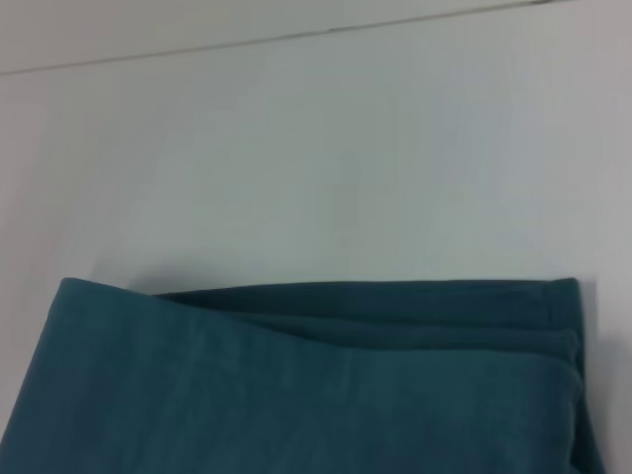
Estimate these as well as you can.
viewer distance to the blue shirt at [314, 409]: 27.2 centimetres.
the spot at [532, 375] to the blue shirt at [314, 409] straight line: 8.4 centimetres.
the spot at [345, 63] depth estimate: 37.4 centimetres.
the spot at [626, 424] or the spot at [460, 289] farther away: The spot at [460, 289].
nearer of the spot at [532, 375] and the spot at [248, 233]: The spot at [532, 375].
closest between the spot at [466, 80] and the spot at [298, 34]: The spot at [466, 80].
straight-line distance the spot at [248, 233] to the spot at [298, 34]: 13.1 centimetres.
